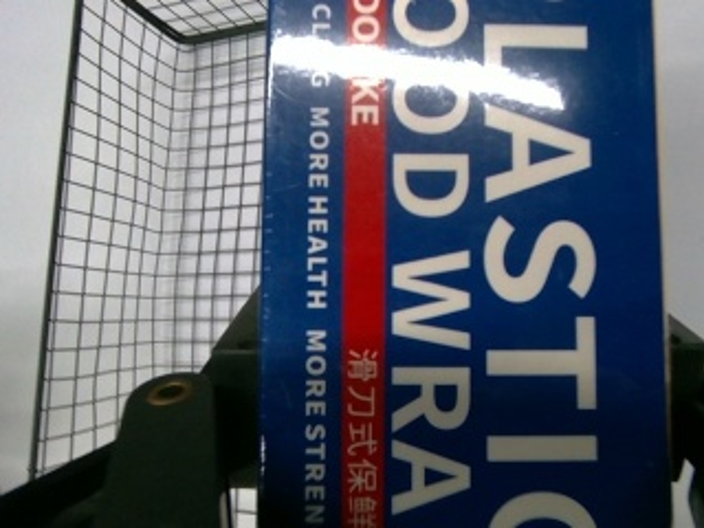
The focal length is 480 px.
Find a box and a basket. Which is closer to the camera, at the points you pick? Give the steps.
Box: at (460, 273), depth ≈ 5.6 cm
Basket: at (139, 221), depth ≈ 30.1 cm
Comparison: 5.6 < 30.1
Closer to the camera: box
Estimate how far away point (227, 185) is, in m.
0.282
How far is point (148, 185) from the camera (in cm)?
30.2
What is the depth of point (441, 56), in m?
0.057
